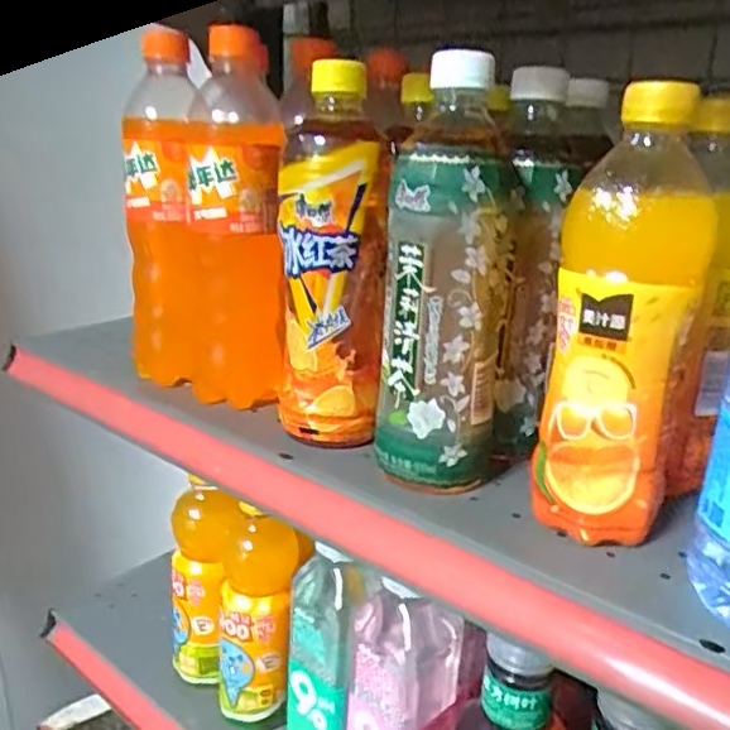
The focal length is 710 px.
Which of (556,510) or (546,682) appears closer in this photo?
(556,510)

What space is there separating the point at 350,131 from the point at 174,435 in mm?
223

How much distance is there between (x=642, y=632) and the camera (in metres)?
0.284

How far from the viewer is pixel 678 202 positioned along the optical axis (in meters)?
0.297

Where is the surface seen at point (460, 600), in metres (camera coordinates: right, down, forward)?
(0.045, 0.112, 0.335)

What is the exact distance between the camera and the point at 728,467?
0.278 m

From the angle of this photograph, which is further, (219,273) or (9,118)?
(9,118)

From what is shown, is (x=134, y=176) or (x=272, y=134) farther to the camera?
(x=134, y=176)

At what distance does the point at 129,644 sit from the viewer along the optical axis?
0.846m

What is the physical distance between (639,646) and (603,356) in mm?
120

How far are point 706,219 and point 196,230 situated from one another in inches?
11.84

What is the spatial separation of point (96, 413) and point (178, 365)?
69 millimetres

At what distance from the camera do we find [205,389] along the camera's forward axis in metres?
0.518

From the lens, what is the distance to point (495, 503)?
37.8cm

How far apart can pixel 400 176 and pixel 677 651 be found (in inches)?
9.59

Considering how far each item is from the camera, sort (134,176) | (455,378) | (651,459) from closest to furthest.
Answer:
(651,459), (455,378), (134,176)

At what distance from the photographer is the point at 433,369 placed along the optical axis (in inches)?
14.19

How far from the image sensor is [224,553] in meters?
0.557

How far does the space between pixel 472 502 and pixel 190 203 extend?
0.867 feet

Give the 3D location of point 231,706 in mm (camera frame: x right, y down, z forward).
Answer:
(-106, 271, 561)

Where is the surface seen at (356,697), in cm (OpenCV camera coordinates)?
(-0.5, 21.8, 46.3)

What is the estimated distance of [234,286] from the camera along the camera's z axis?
0.446 meters

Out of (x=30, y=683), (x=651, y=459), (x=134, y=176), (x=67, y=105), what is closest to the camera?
(x=651, y=459)
